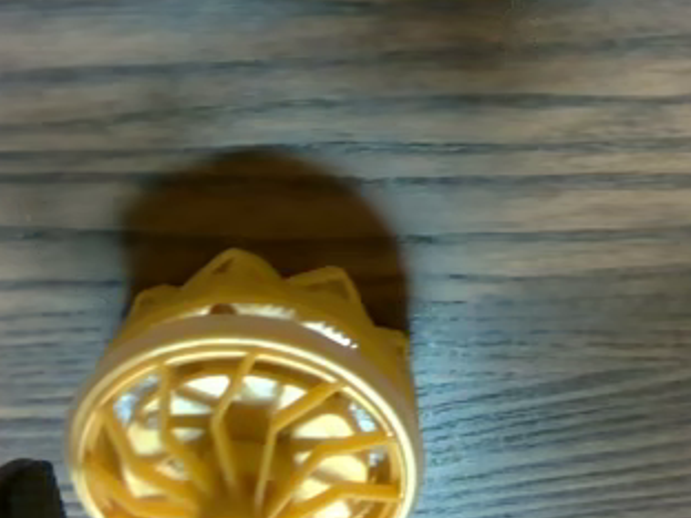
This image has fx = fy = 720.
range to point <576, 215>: 4.4 inches
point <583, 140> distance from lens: 4.1 inches
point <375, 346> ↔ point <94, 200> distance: 1.9 inches
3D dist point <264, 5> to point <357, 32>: 0.5 inches
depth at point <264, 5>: 3.8 inches
